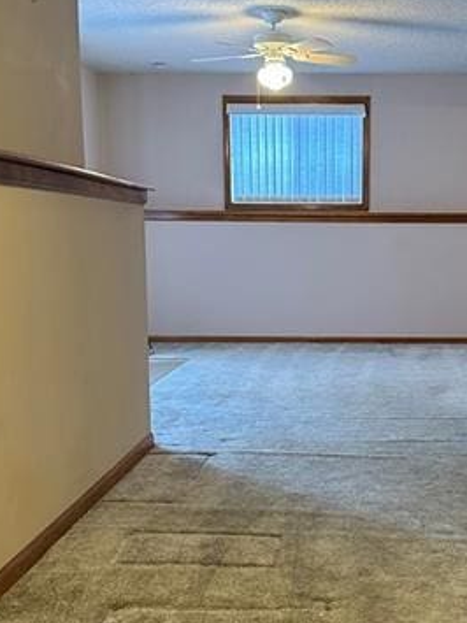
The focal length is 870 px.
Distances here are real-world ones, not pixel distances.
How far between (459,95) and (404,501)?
5.42 meters

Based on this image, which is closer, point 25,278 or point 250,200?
point 25,278

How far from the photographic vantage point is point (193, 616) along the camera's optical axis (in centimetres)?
214

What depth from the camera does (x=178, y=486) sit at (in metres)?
3.27

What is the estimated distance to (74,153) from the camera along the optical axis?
3.66 meters

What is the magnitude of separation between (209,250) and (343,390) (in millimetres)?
2924

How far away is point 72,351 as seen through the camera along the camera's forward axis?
299cm

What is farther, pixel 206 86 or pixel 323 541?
pixel 206 86

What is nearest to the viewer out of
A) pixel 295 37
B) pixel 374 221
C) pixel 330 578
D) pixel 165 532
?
pixel 330 578

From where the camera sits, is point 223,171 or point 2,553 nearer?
point 2,553

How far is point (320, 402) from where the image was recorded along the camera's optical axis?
194 inches

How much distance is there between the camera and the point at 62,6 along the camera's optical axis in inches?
137

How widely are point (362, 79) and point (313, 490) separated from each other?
5301 millimetres

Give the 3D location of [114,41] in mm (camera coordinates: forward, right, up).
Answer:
(6585, -821, 1914)

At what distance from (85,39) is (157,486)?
14.1ft

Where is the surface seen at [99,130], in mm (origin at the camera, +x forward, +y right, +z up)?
(8023, -1151, 1565)

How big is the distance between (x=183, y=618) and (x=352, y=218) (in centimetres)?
591

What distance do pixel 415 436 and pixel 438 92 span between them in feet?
14.7

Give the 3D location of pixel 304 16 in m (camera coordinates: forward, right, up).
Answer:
(5.73, 0.47, 1.87)

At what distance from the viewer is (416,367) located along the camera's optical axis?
620 centimetres

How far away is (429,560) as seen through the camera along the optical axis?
8.05ft

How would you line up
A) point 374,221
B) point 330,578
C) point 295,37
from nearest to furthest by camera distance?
point 330,578 < point 295,37 < point 374,221

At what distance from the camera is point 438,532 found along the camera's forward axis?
106 inches
